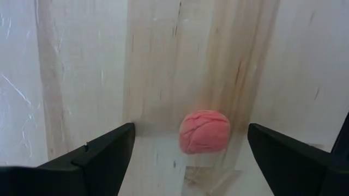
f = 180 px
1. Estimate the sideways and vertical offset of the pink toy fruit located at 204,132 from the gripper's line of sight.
right by 0.9 cm, down by 0.6 cm
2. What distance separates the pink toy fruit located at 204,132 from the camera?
11.8 cm
